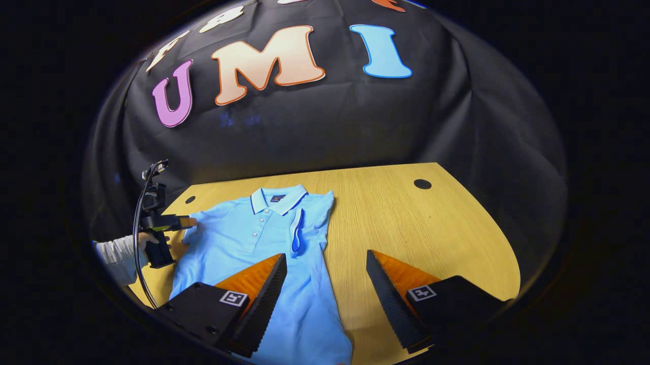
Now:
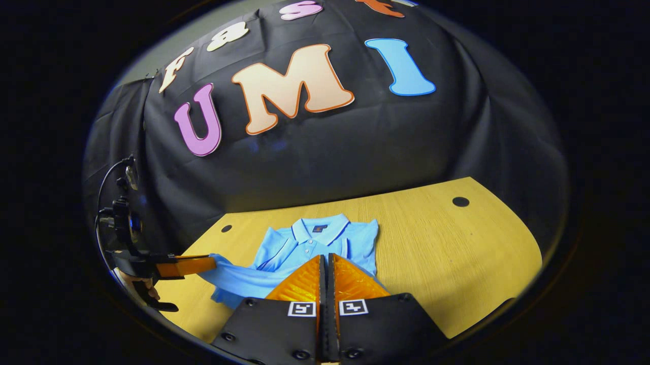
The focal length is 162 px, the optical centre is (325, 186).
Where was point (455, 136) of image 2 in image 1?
[427, 121]
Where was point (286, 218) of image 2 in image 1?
[247, 188]
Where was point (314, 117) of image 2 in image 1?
[282, 90]
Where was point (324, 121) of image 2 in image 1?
[292, 95]
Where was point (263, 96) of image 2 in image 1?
[236, 70]
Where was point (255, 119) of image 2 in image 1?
[225, 91]
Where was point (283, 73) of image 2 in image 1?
[260, 49]
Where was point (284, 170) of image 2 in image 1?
[248, 141]
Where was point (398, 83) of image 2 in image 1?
[373, 64]
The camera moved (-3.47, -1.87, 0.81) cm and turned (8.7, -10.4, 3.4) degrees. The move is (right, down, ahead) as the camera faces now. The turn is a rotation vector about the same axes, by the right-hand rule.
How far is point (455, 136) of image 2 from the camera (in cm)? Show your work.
Match in image 1: (427, 121)
Lens distortion: too large to triangulate
Estimated depth ≈ 41.5 cm
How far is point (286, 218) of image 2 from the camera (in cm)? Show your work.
Match in image 1: (247, 188)
Lens distortion: too large to triangulate
Estimated depth ≈ 52.8 cm
